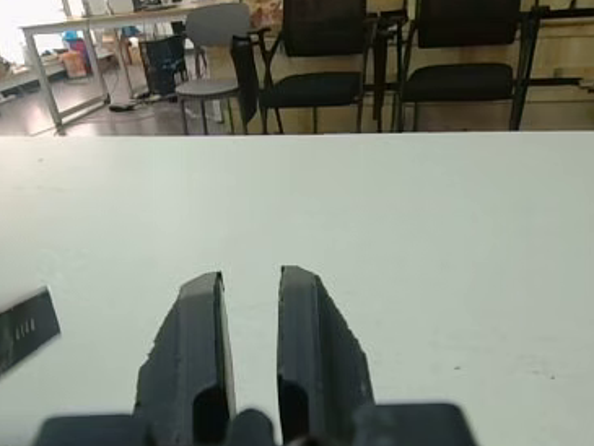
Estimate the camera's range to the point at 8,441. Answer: 0.229m
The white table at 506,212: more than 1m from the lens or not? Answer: nope
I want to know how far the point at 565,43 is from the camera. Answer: 2.520m
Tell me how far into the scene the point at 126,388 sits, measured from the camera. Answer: 0.262m
